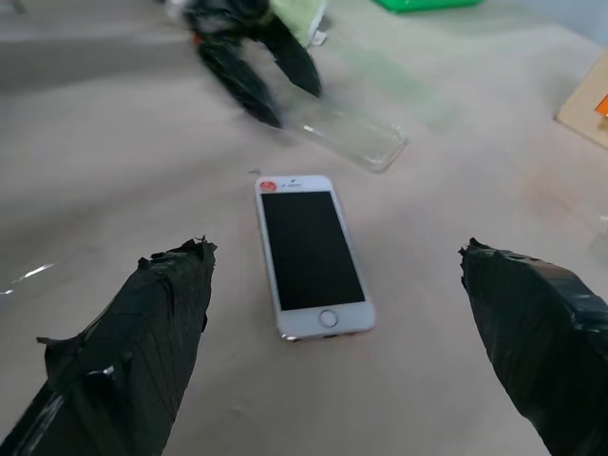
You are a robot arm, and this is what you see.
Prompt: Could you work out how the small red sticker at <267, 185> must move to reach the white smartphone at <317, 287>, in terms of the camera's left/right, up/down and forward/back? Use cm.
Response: right 3.2; down 6.2; back 4.7

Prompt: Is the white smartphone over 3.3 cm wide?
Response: yes

